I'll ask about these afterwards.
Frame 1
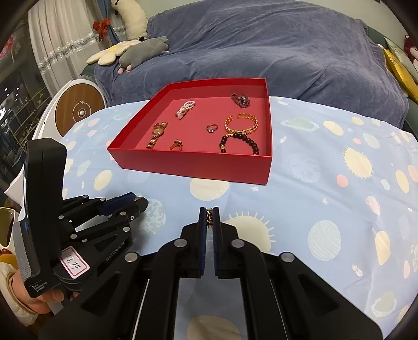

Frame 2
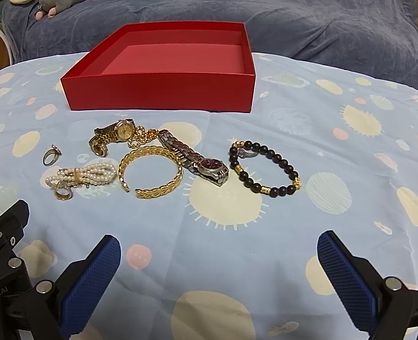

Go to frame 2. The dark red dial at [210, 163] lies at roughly twenty-one centimetres from the camera.
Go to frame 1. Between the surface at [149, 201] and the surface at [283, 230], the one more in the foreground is the surface at [283, 230].
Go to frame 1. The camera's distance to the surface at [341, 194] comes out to sixteen centimetres.
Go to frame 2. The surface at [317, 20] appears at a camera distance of seventy-two centimetres.
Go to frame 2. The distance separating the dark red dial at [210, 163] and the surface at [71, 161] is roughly fifteen centimetres.
